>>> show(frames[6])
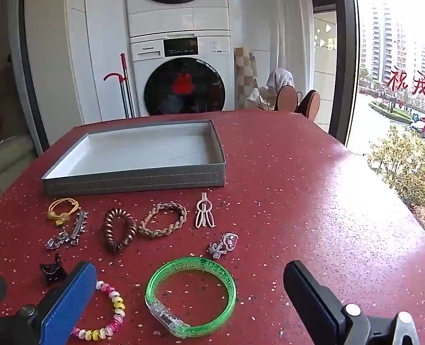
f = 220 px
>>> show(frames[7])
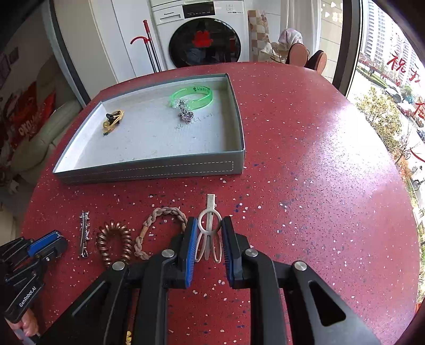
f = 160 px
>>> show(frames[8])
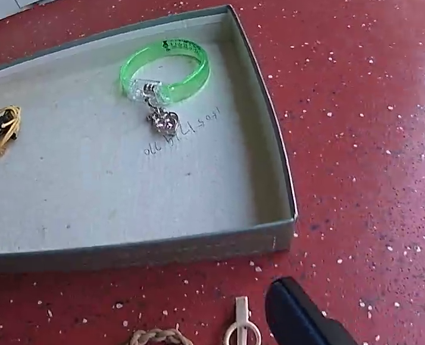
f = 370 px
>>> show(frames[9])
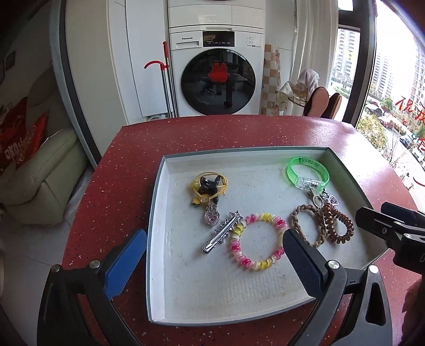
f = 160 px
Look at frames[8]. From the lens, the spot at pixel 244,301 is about 18.1 centimeters away.
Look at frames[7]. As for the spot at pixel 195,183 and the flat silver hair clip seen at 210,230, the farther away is the spot at pixel 195,183.
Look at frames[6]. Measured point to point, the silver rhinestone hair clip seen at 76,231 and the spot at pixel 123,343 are 14.9 centimeters apart.
